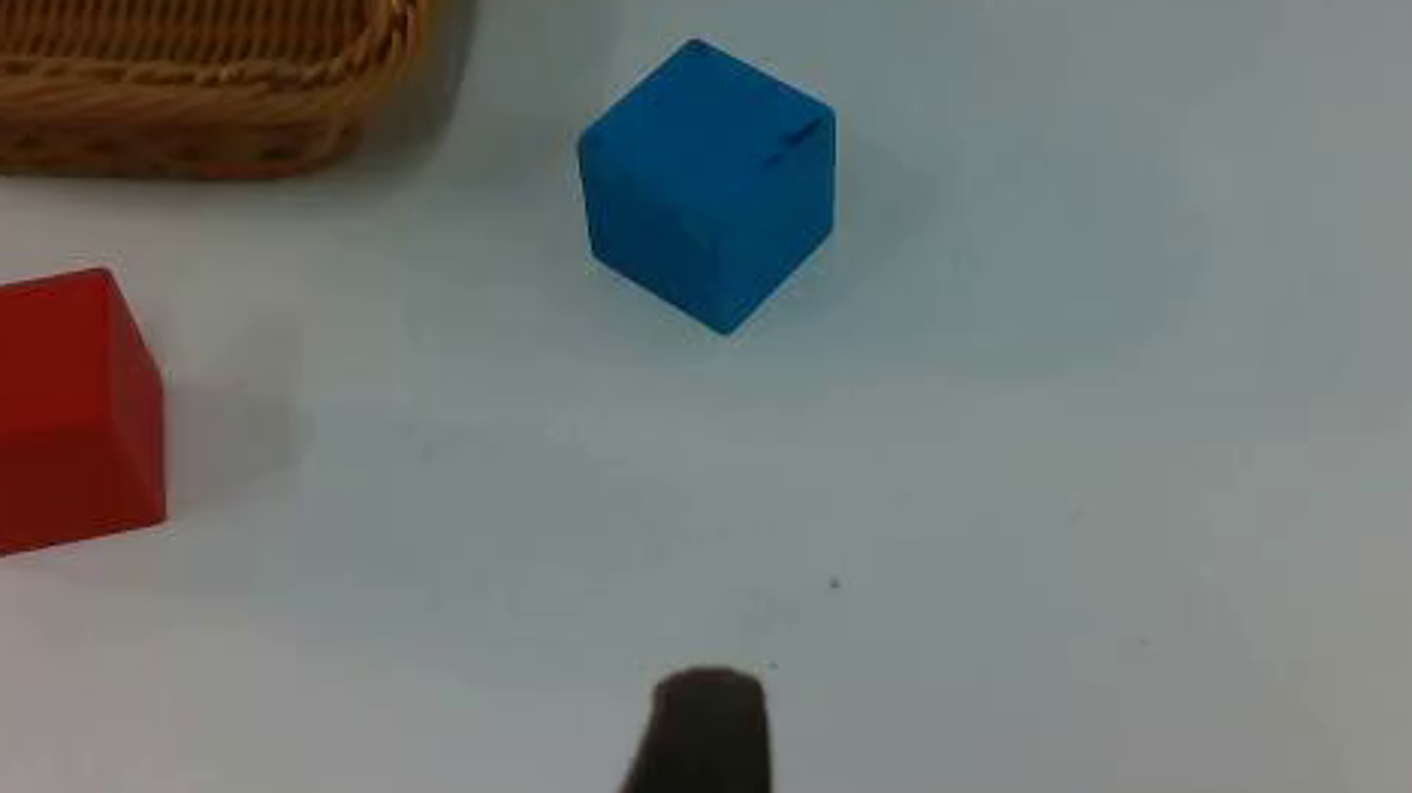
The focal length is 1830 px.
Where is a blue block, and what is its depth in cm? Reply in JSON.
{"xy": [713, 161], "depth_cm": 47.2}
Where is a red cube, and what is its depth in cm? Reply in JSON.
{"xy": [34, 429], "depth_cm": 42.8}
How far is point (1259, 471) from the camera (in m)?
0.459
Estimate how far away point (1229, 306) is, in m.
0.493
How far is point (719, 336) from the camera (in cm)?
49.8
